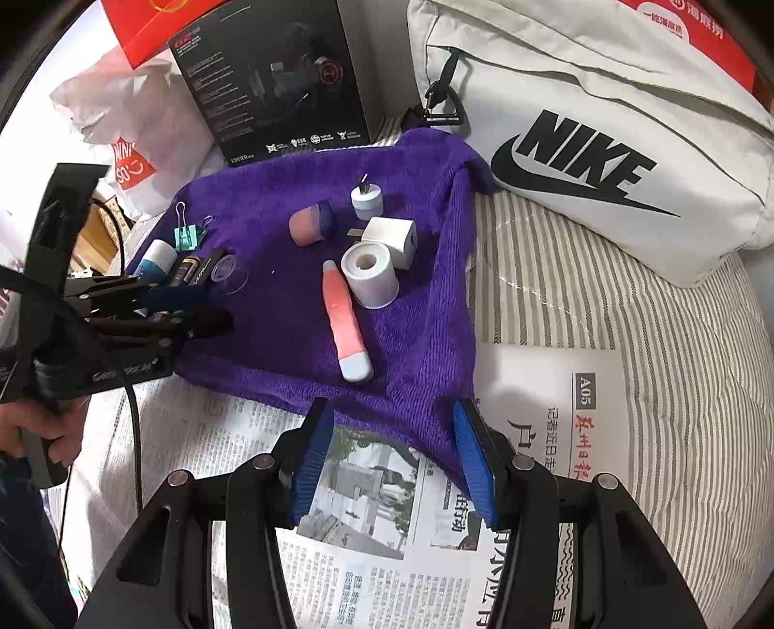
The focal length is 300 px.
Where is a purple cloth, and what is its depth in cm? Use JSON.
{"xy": [278, 359], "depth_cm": 17.8}
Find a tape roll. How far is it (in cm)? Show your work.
Pixel: (366, 265)
Endpoints: (360, 242), (379, 308)
Size in pixels = √((379 - 360)² + (308 - 242)²) = 69 px
Actual size ≈ 4.2 cm
Depth = focal length · actual size / size in pixels = 300 · 4.2 / 69 = 18.3 cm
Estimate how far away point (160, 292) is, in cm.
16.7
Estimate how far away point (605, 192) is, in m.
0.148
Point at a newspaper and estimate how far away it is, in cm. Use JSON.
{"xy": [391, 546], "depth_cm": 12.2}
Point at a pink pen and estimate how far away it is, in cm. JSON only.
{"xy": [353, 357], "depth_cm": 15.7}
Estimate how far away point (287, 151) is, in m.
0.308
